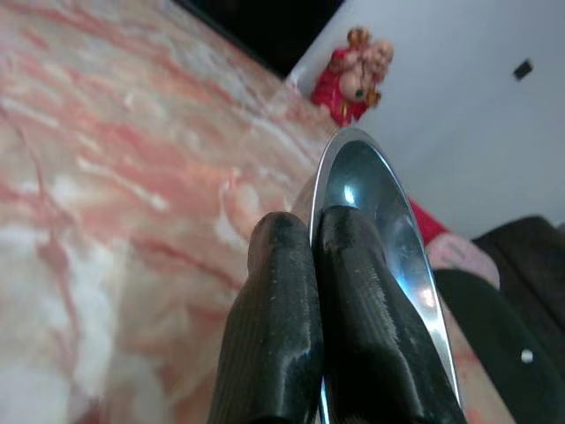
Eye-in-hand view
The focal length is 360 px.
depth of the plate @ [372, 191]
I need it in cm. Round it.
20 cm
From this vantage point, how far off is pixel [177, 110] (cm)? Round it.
38 cm
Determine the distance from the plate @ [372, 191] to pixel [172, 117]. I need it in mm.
244 mm
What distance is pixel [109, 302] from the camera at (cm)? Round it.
18 cm
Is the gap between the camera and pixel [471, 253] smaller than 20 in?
no
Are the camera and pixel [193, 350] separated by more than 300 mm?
no
